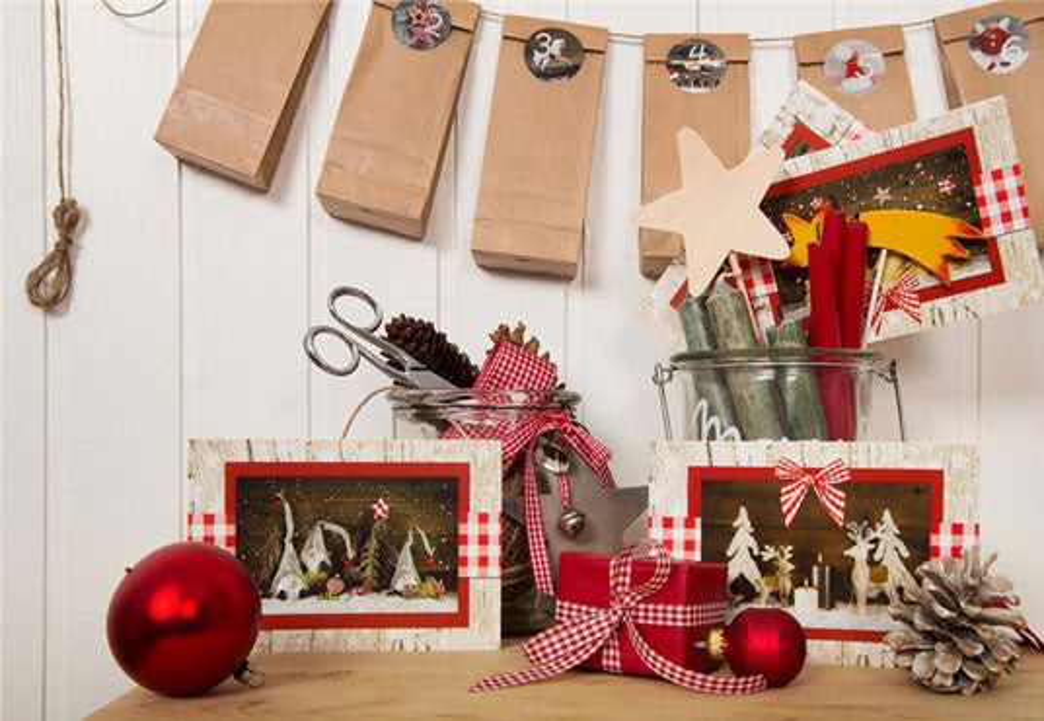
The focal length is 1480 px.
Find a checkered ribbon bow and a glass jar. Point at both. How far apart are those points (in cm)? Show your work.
Checkered ribbon bow: at (608, 630), depth: about 75.3 cm
Glass jar: at (772, 394), depth: about 81.1 cm
Offset across the image: about 15.0 cm
Depth offset = 81.1 - 75.3 = 5.8 cm
Total distance = sqrt(offset across the image^2 + depth offset^2) = sqrt(15.0^2 + 5.8^2) = 16.1 cm
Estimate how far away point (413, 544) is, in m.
0.798
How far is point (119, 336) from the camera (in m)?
0.976
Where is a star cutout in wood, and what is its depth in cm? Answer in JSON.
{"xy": [717, 209], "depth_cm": 85.2}
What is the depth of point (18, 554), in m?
0.964
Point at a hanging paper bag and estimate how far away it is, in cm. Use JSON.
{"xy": [540, 147], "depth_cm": 95.6}
